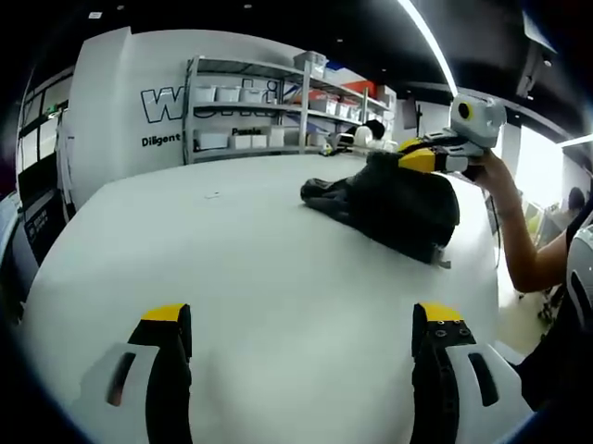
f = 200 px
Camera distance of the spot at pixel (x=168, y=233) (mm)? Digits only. 274
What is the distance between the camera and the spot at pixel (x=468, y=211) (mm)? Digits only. 486
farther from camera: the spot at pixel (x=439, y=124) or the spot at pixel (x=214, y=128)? spot at pixel (x=439, y=124)
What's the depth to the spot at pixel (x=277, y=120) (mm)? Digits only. 2896
